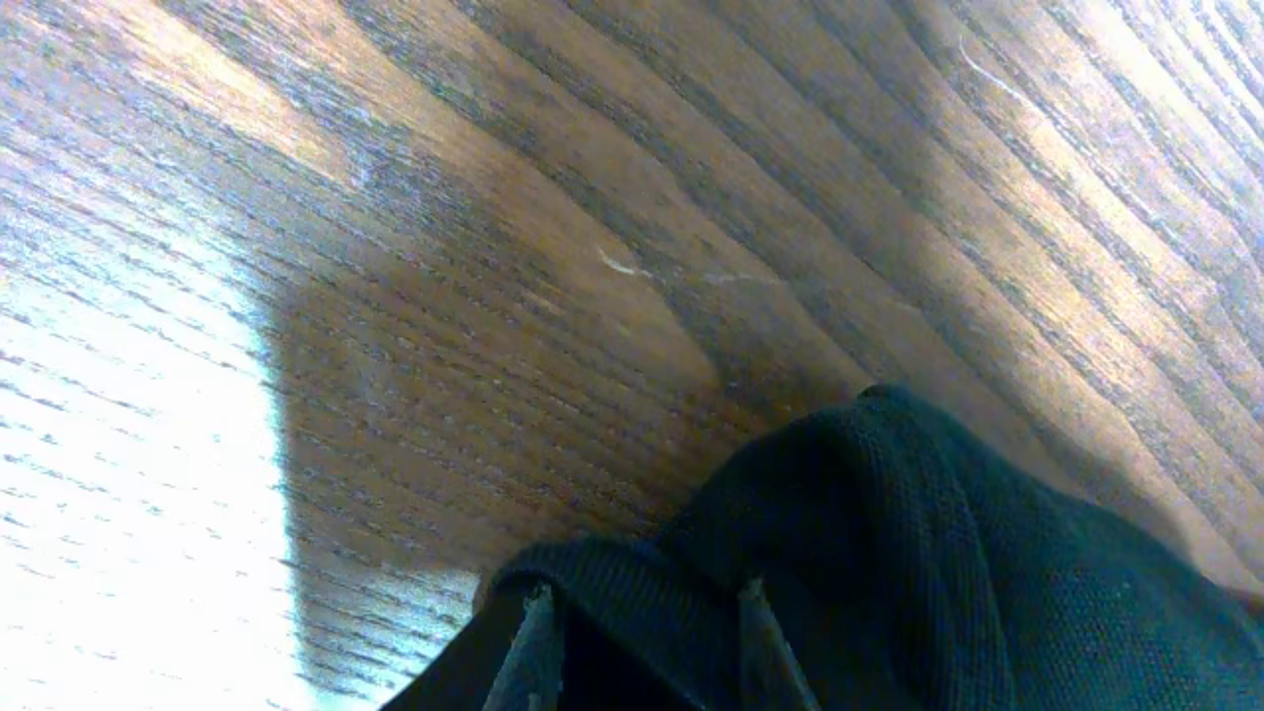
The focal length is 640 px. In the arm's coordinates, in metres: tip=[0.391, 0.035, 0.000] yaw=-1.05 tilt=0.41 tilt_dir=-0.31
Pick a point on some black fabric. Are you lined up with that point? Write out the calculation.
Black fabric: pixel (937, 591)
Going straight down, the gripper lands at: (629, 583)
Gap right in the image ~ 0.046 m
Gap up in the image ~ -0.004 m
Image right, in the arm's axes = (cos(yaw), sin(yaw)) = (cos(-1.05), sin(-1.05)) = (0.498, -0.867)
Image up, in the arm's axes = (-sin(yaw), cos(yaw)) = (0.867, 0.498)
Move = gap right * image right + gap up * image up = 0.046 * (0.498, -0.867) + (-0.004) * (0.867, 0.498) = (0.019, -0.042) m
Goal = tip + move = (0.391, 0.035) + (0.019, -0.042) = (0.410, -0.007) m
Distance to move = sqrt(0.019**2 + (-0.042)**2) = 0.046 m
Lined up (within 0.02 m)? 0.046 >= 0.02, so no
